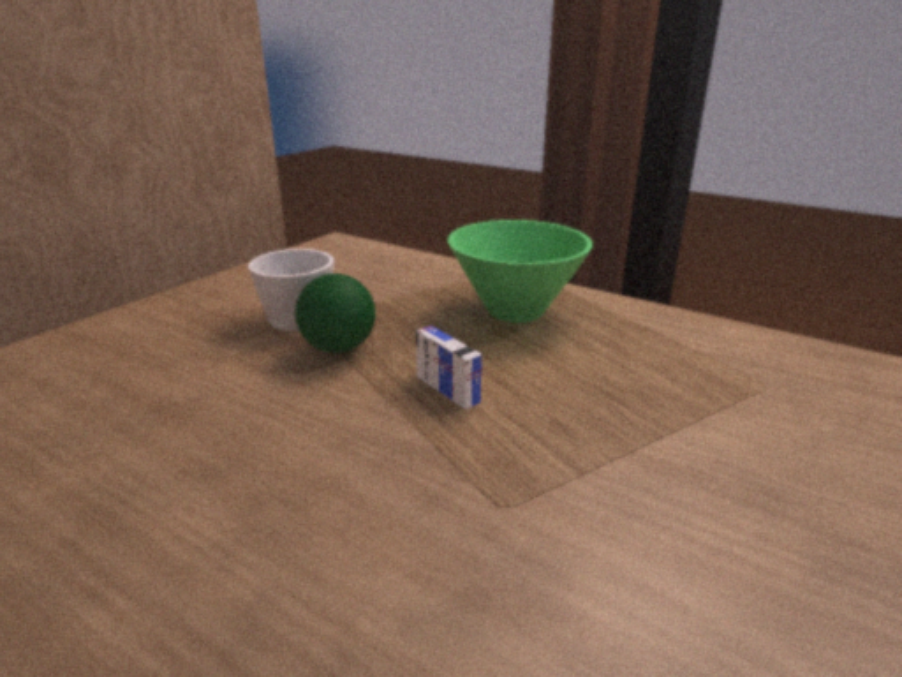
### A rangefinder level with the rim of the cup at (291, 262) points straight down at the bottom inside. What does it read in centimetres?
6 cm

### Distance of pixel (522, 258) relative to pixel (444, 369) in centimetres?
23 cm

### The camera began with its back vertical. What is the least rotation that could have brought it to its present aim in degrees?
26°

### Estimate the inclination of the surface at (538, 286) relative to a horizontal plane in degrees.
61°

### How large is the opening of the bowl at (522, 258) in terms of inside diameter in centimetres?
13 cm

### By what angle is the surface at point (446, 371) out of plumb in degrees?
0°

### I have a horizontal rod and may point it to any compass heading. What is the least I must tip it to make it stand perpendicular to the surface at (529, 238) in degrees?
27°

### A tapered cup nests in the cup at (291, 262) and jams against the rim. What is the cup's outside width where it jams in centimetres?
7 cm

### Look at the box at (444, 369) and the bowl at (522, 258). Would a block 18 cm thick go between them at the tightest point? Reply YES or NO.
NO

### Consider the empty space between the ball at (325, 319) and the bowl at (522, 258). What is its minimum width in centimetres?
9 cm

